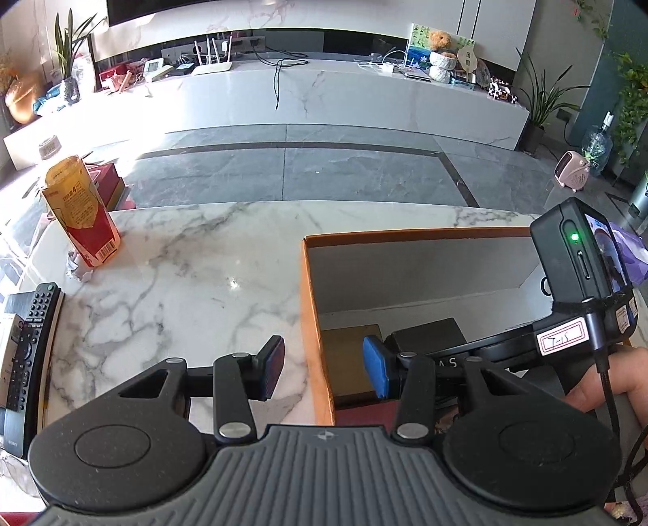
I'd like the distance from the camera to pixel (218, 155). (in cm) approximately 121.4 cm
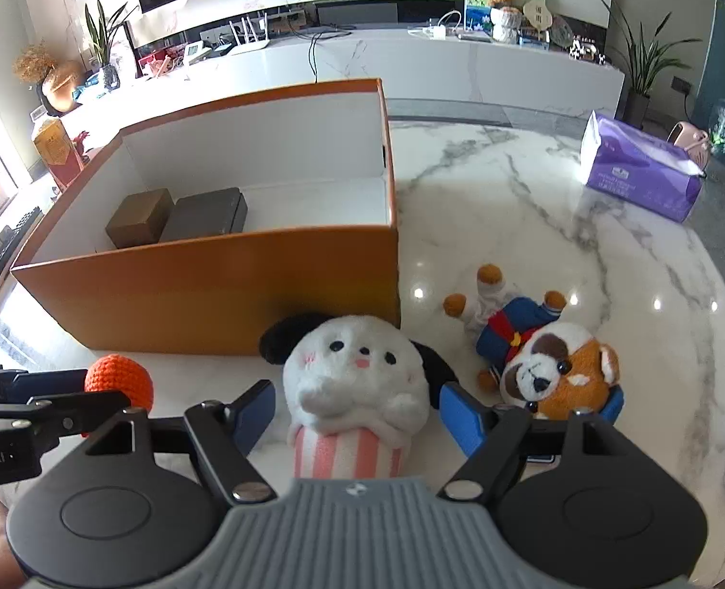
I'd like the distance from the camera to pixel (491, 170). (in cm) approximately 38.5 cm
